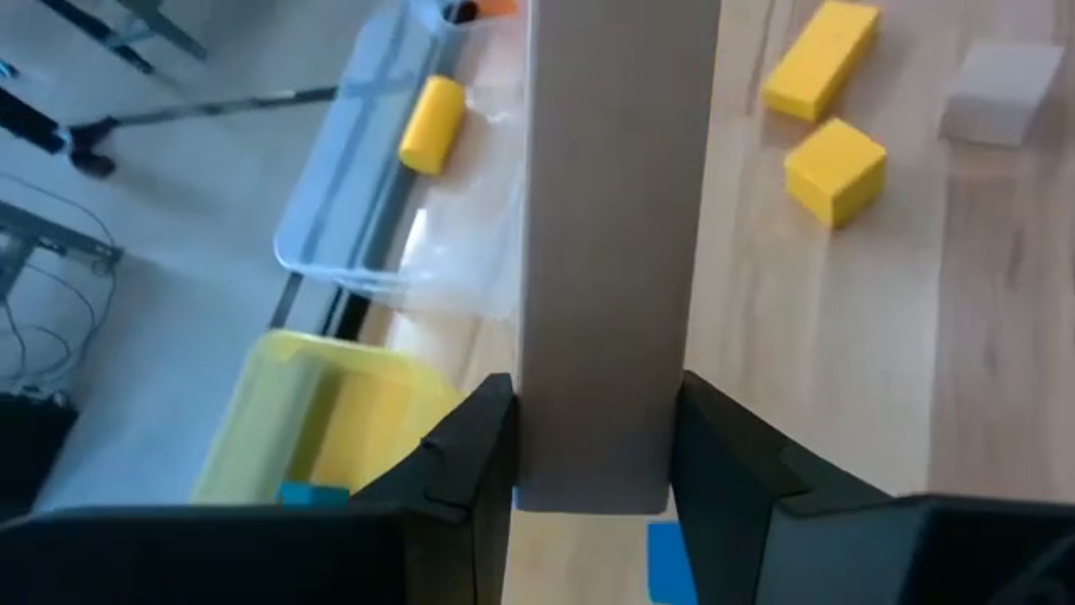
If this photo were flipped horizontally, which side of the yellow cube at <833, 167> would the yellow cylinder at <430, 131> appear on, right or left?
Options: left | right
right
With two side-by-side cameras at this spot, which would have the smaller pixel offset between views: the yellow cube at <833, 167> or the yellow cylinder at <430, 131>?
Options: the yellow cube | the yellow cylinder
the yellow cylinder
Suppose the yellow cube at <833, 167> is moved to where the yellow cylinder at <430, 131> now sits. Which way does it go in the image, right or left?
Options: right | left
left
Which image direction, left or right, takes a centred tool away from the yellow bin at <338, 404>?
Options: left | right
right
